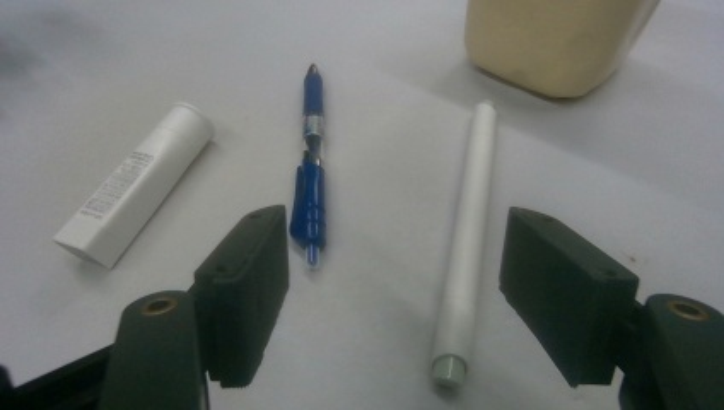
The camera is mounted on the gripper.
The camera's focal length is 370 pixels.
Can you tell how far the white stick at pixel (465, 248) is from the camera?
6.1 inches
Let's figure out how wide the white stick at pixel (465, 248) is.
0.5 inches
